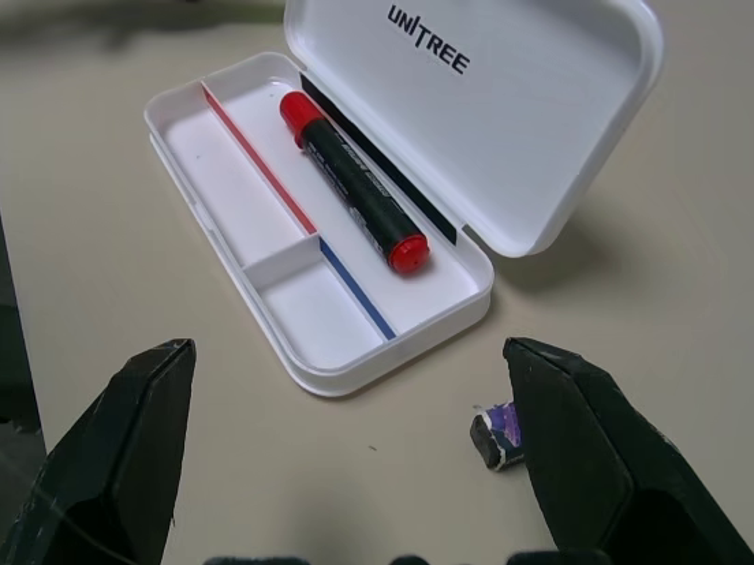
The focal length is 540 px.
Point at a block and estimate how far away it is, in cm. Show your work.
Pixel: (500, 433)
Endpoints: (490, 408), (502, 467)
Apparent size = sqrt((502 - 490)^2 + (467 - 408)^2) = 60 px
True size: about 1.8 cm
Depth = focal length * true size / apparent size = 540 * 1.8 / 60 = 16.2 cm
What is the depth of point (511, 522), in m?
0.161
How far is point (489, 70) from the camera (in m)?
0.189
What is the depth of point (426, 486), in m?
0.170
